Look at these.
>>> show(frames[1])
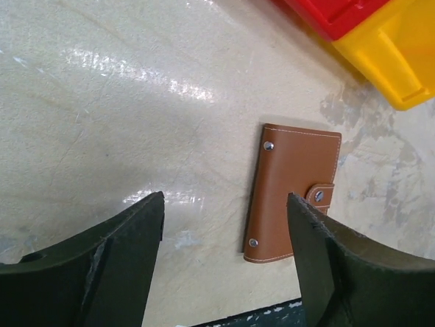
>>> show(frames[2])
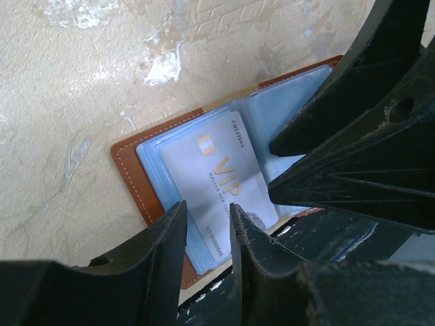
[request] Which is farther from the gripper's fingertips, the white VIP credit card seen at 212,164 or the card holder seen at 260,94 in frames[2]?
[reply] The card holder.
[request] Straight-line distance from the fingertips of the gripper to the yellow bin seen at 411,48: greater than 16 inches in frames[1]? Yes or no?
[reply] No.
